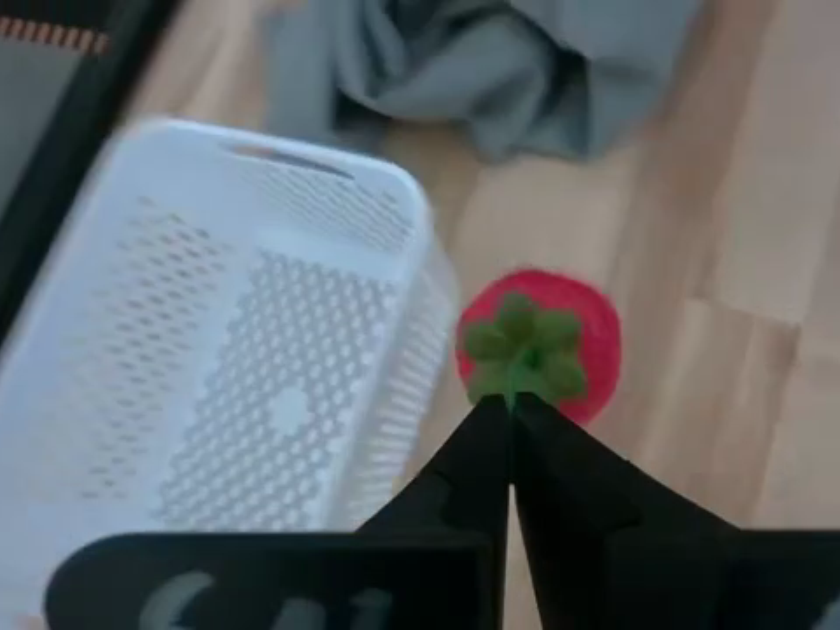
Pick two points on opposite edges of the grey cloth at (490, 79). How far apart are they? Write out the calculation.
Physical size ≈ 19.0 cm
Edges: (268, 79), (669, 79)
Size in pixels = 669 − 268 = 401 px
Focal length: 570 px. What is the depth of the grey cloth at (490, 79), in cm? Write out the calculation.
Distance from the camera = focal length × physical size ÷ size in pixels = 570 × 19.0 ÷ 401 = 27.0 cm
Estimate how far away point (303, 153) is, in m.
0.212
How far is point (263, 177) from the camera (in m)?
0.246
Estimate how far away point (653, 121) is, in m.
0.267
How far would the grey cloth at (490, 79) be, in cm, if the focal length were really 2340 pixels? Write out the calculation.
Distance from the camera = focal length × physical size ÷ size in pixels = 2340 × 19.0 ÷ 401 = 110.9 cm
